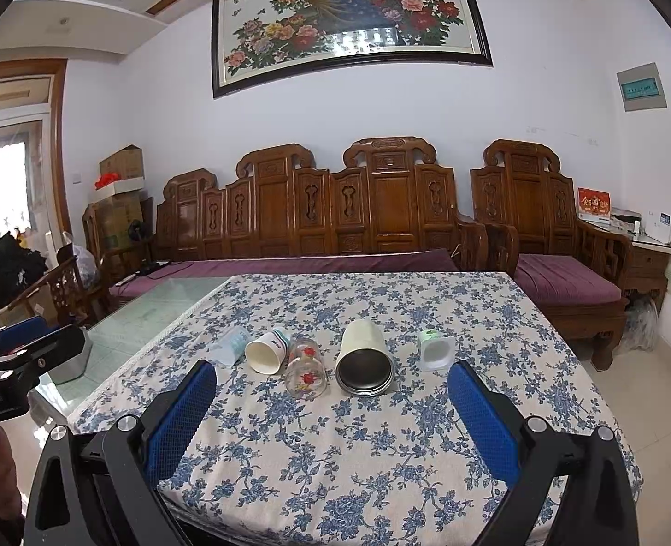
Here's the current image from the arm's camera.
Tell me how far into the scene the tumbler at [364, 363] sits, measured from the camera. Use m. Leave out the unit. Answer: 0.44
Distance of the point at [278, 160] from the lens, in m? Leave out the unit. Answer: 1.61
